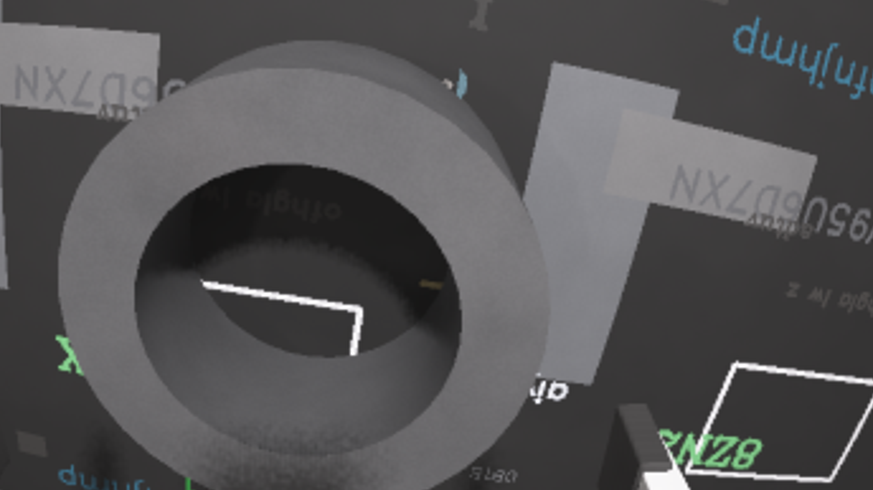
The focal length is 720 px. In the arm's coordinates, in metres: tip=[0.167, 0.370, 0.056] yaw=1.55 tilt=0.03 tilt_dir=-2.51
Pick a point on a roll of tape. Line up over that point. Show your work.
Roll of tape: pixel (252, 387)
Where the gripper would land: (339, 227)
Error right in the image ≈ -0.022 m
Error up in the image ≈ -0.039 m
Image right, in the arm's axes = (cos(yaw), sin(yaw)) = (cos(1.55), sin(1.55)) = (0.021, 1.000)
Image up, in the arm's axes = (-sin(yaw), cos(yaw)) = (-1.000, 0.021)
Move = error right * image right + error up * image up = -0.022 * (0.021, 1.000) + (-0.039) * (-1.000, 0.021) = (0.039, -0.023) m
New position = tip + move = (0.167, 0.370) + (0.039, -0.023) = (0.206, 0.347) m
Distance to move = sqrt(0.039^2 + (-0.023)^2) = 0.045 m
Lined up before the move (within 0.02 m)? 0.045 >= 0.02, so no
